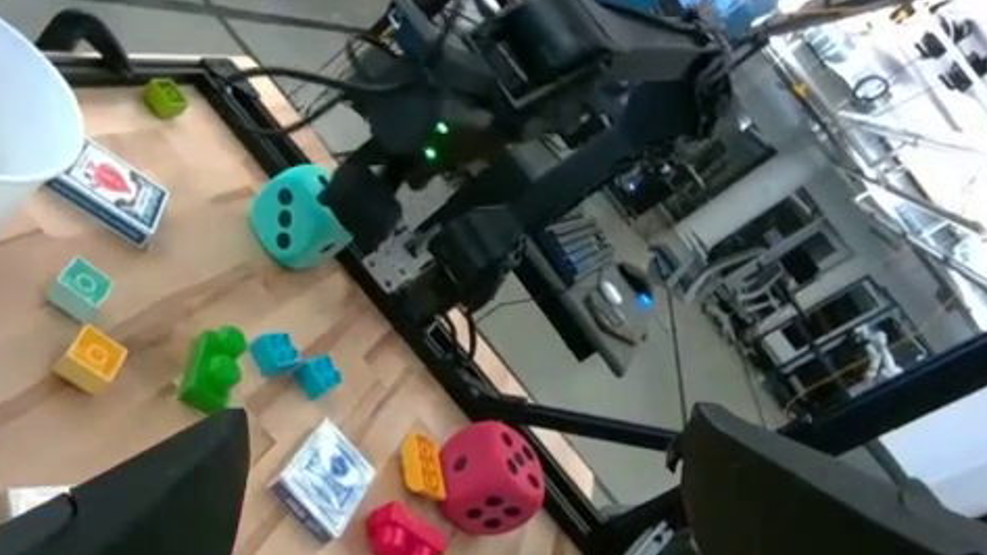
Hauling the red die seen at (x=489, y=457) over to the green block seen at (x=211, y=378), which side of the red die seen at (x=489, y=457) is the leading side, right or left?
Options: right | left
left

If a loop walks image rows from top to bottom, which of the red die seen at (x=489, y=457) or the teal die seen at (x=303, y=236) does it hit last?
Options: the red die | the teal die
the red die

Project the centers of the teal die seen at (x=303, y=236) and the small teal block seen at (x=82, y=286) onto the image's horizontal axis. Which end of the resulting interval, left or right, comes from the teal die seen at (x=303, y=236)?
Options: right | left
right

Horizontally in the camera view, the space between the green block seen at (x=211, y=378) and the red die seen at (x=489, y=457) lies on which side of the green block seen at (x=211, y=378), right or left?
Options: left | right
right

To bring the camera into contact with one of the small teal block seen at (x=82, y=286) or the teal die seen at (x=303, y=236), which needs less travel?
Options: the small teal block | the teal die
the small teal block

